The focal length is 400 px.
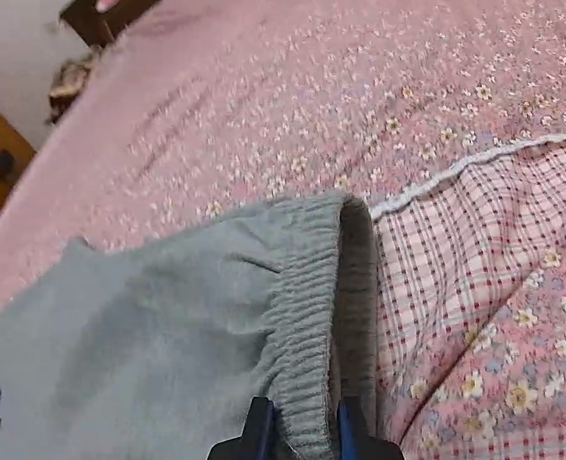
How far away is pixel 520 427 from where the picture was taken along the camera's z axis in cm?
16.0

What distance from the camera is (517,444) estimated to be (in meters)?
0.158

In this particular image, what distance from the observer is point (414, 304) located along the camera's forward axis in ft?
0.803

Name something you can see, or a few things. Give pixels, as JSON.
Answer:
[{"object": "ribbed waistband", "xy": [308, 326]}]

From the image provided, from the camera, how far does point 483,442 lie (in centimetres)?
16.6

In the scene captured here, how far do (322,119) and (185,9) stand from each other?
1.461 m

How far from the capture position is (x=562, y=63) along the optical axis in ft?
1.095

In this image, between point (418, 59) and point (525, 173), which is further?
point (418, 59)

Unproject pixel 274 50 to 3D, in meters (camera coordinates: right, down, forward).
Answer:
(-0.017, -0.304, 0.622)

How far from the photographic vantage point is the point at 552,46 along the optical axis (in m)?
0.357

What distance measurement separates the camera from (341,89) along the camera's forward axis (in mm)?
448

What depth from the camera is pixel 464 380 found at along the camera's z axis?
188 mm

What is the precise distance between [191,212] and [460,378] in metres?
0.324

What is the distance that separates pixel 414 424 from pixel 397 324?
0.069 m

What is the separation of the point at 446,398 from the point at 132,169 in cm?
54.5

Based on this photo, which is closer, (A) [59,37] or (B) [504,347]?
(B) [504,347]

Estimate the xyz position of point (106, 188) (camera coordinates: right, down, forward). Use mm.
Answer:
(-283, -76, 600)

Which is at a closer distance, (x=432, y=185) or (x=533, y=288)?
(x=533, y=288)
